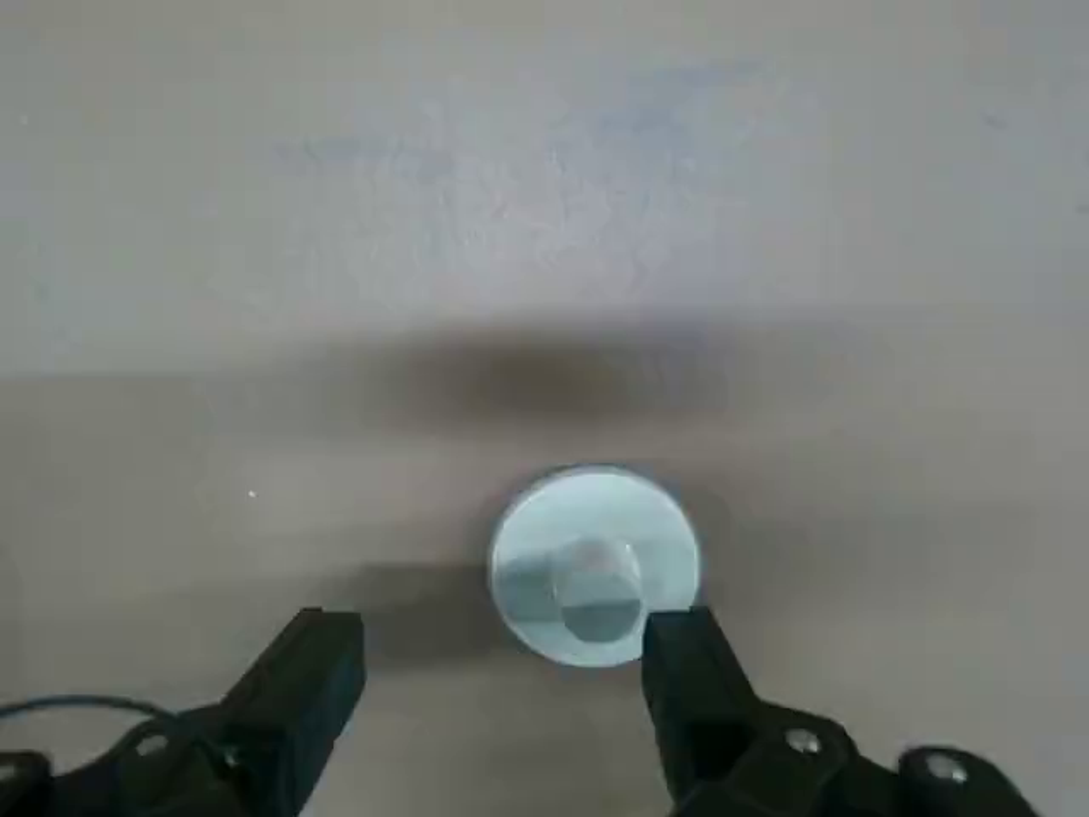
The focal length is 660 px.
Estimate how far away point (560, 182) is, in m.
0.18
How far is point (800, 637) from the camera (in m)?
0.20
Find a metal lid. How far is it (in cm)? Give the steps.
Position in the image: (596, 492)
Edges: (517, 638), (664, 491)
Span in the image = sqrt((664 - 517)^2 + (638 - 491)^2) = 208 px
Physical span: about 6.1 cm
Distance = focal length * physical span / span in the image = 660 * 6.1 / 208 = 19.4 cm
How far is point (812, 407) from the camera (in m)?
0.19
